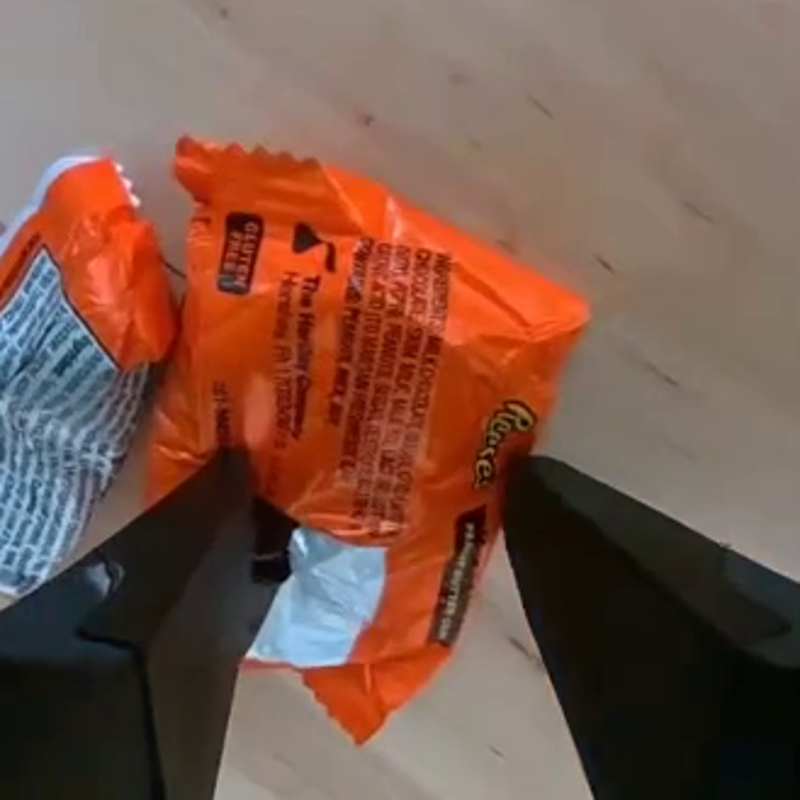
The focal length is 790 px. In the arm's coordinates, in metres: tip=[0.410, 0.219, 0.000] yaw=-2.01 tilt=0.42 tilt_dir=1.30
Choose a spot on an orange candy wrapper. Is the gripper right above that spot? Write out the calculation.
Orange candy wrapper: at (370, 351)
Where the gripper would land: (401, 492)
Gap right in the image ≈ -0.002 m
Gap up in the image ≈ 0.025 m
Image right, in the arm's axes = (cos(yaw), sin(yaw)) = (cos(-2.01), sin(-2.01)) = (-0.425, -0.905)
Image up, in the arm's axes = (-sin(yaw), cos(yaw)) = (0.905, -0.425)
Move = gap right · image right + gap up · image up = -0.002 · (-0.425, -0.905) + 0.025 · (0.905, -0.425) = (0.023, -0.009) m
New position = tip + move = (0.410, 0.219) + (0.023, -0.009) = (0.433, 0.210) m
Length of the move = √(0.023² + (-0.009)²) = 0.025 m
Lined up (within 0.02 m)? 0.025 ≥ 0.02, so no
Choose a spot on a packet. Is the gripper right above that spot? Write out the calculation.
Packet: at (47, 346)
Where the gripper would land: (401, 492)
Gap right in the image ≈ -0.042 m
Gap up in the image ≈ 0.022 m
Image right, in the arm's axes = (cos(yaw), sin(yaw)) = (cos(-2.01), sin(-2.01)) = (-0.425, -0.905)
Image up, in the arm's axes = (-sin(yaw), cos(yaw)) = (0.905, -0.425)
Move = gap right · image right + gap up · image up = -0.042 · (-0.425, -0.905) + 0.022 · (0.905, -0.425) = (0.038, 0.029) m
New position = tip + move = (0.410, 0.219) + (0.038, 0.029) = (0.448, 0.248) m
Length of the move = √(0.038² + 0.029²) = 0.048 m
Lined up (within 0.02 m)? 0.048 ≥ 0.02, so no
